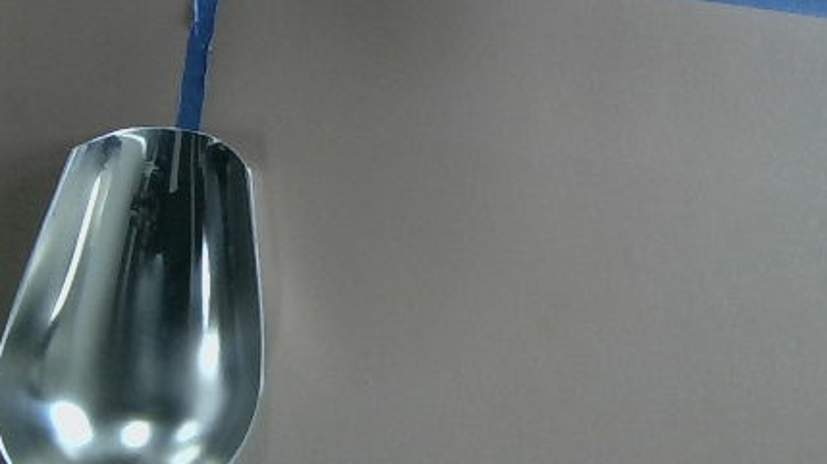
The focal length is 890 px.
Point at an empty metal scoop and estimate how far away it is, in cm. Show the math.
Location: (135, 334)
Opposite edges: (9, 311), (260, 395)
Size in the image = √((260 - 9)² + (395 - 311)²) = 265 px
Actual size ≈ 9.9 cm
Depth = focal length · actual size / size in the image = 890 · 9.9 / 265 = 33.2 cm
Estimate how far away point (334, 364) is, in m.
0.37
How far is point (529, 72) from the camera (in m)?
0.38
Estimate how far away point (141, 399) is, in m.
0.34
